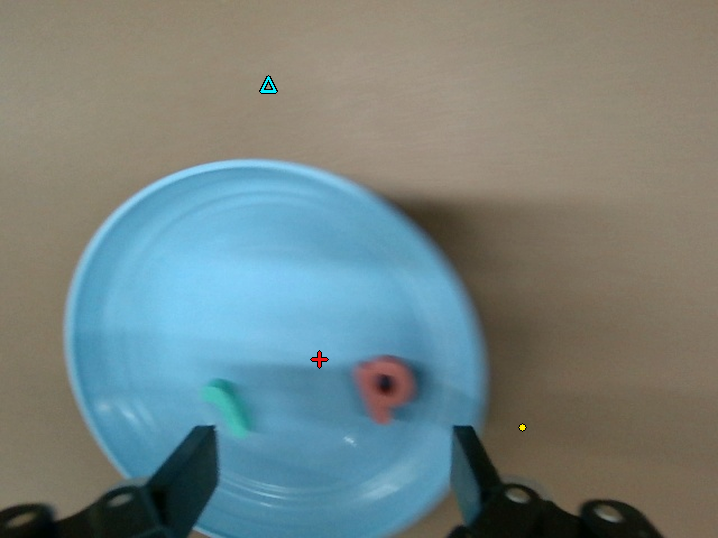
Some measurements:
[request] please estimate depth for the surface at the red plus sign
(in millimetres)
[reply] 213 mm
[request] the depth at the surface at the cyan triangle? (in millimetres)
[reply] 188 mm
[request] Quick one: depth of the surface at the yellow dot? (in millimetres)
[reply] 212 mm
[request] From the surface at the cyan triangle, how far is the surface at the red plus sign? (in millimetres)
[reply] 128 mm
